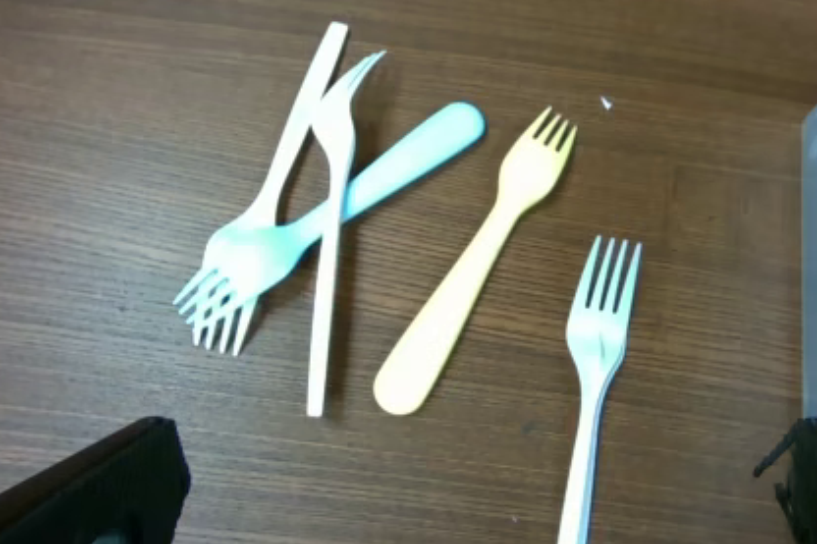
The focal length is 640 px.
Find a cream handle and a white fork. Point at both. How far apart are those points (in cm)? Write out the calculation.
Cream handle: at (407, 376), depth: about 26.6 cm
White fork: at (599, 313), depth: about 28.2 cm
Gap across the image: about 8.6 cm
Depth gap = 28.2 - 26.6 = 1.6 cm
Straight-line distance = sqrt(gap across the image^2 + depth gap^2) = sqrt(8.6^2 + 1.6^2) = 8.7 cm
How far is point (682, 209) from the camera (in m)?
0.305
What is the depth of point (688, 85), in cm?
32.9
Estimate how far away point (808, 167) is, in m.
0.314
